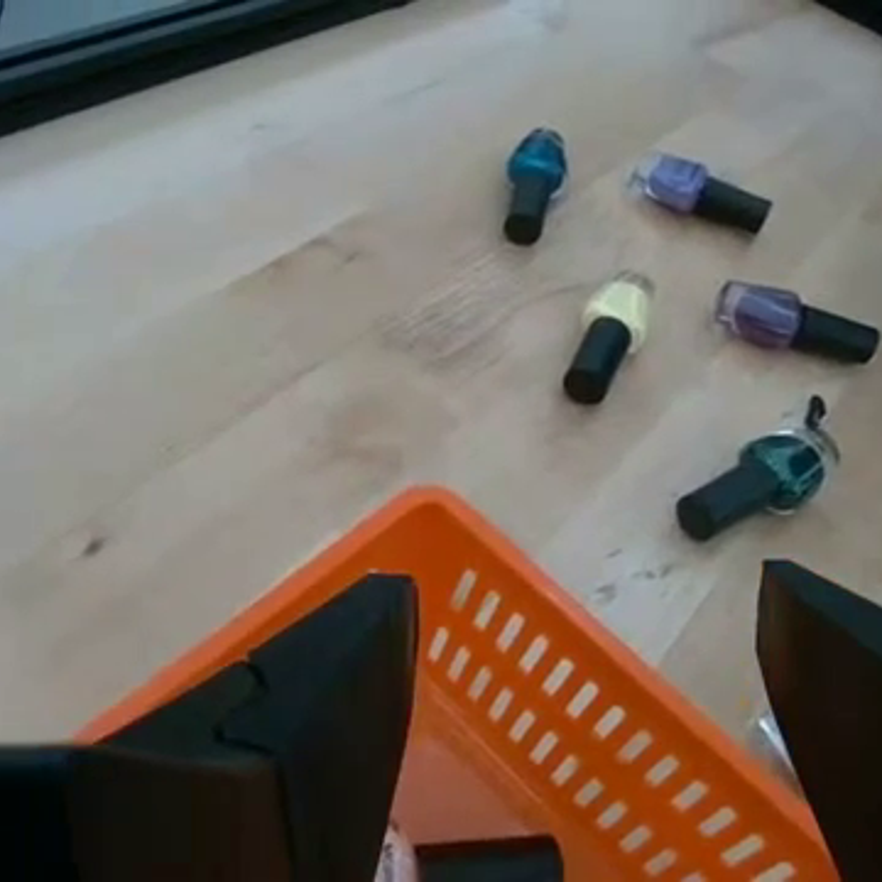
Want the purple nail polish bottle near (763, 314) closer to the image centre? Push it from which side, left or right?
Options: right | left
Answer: right
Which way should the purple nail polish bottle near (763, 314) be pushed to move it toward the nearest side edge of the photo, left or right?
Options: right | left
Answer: right
